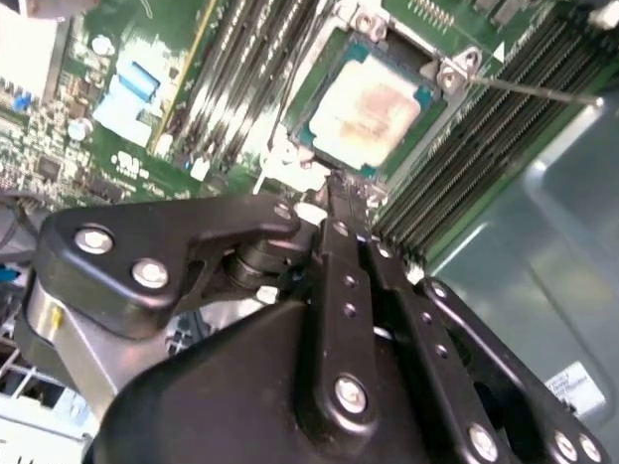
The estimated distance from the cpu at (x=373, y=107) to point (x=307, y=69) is 3.5 centimeters.
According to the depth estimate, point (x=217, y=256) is 10.0 centimeters from the camera.
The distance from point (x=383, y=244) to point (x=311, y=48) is 10.0 centimeters.
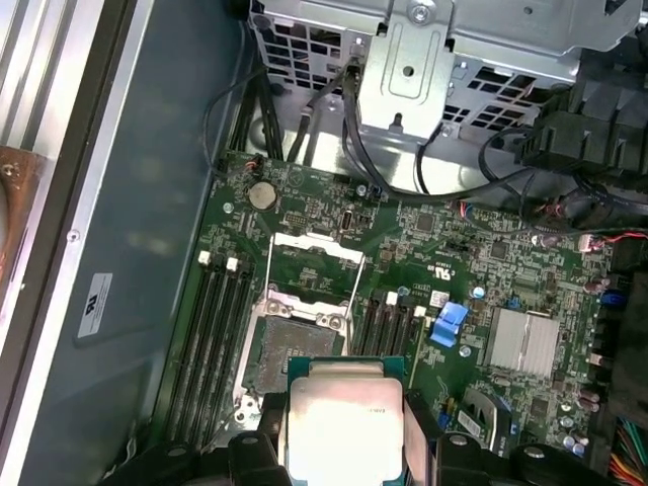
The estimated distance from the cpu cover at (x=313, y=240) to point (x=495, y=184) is 13.6 centimeters.
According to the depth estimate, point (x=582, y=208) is 30.7 centimeters from the camera.
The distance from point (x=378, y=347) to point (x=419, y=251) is 7.7 centimeters.
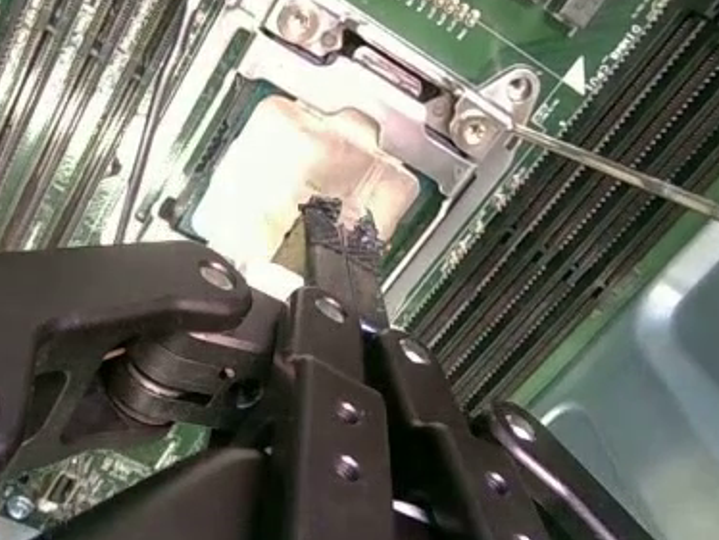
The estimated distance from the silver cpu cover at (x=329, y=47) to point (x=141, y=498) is 12.0 centimeters.
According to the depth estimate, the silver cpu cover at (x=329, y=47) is 16.8 centimeters from the camera.
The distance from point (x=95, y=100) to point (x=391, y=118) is 6.6 centimeters.
